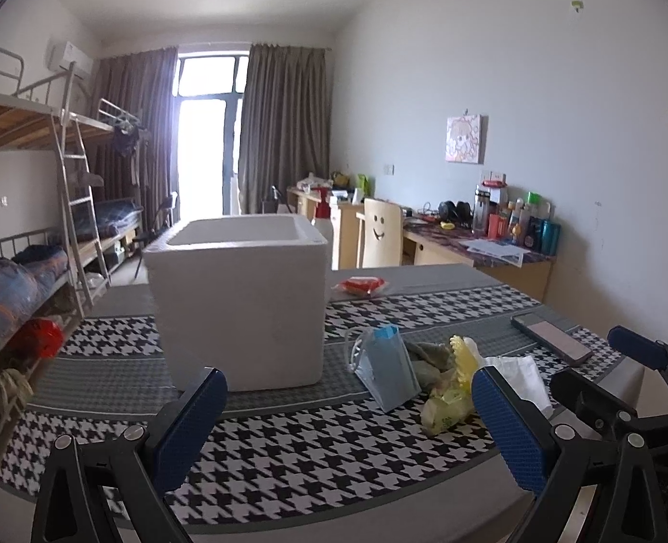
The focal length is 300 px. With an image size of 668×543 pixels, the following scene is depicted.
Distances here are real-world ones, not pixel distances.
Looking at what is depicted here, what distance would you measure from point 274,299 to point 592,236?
1.259 metres

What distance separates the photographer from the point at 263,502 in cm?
16.9

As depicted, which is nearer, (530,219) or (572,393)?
(572,393)

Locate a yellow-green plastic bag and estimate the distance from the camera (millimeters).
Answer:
[445,411], 235 millimeters

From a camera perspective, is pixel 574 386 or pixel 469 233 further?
pixel 469 233

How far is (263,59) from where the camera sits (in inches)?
119.70

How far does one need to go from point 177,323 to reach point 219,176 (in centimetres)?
379.2

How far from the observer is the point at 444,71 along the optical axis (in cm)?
154.5

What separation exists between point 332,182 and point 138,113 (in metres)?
2.677

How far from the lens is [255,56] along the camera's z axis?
299.3 cm

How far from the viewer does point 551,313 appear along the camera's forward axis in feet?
1.619

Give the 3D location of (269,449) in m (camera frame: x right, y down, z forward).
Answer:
(-0.058, 0.154, 0.221)

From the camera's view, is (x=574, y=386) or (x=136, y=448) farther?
(x=574, y=386)

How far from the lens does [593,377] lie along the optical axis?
29.0 centimetres

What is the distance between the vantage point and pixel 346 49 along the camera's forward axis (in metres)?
2.930

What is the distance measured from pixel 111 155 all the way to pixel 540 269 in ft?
14.225

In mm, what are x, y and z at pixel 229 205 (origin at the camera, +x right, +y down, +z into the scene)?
(-1391, -886, 3707)

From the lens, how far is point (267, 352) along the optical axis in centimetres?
28.0
